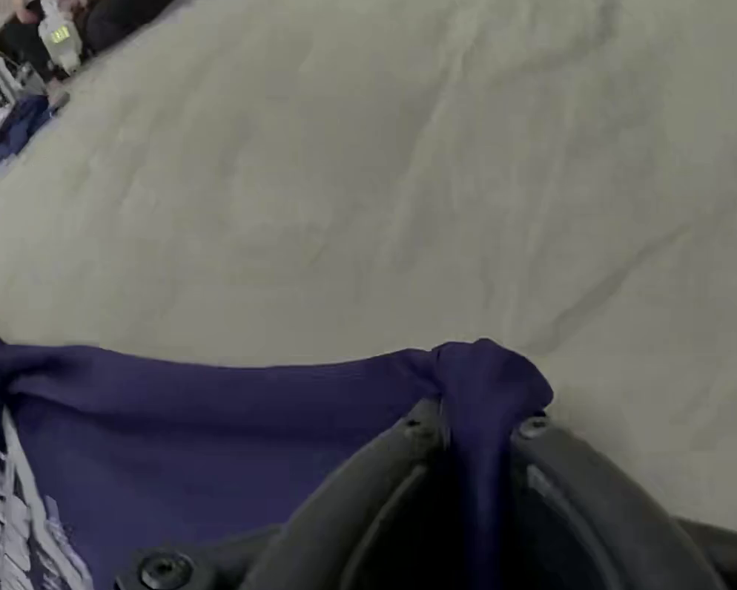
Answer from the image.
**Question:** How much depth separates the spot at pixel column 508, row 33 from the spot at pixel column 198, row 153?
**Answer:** 0.077 meters

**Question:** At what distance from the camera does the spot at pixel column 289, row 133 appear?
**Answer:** 0.292 meters

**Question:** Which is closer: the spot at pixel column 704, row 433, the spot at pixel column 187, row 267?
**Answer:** the spot at pixel column 704, row 433

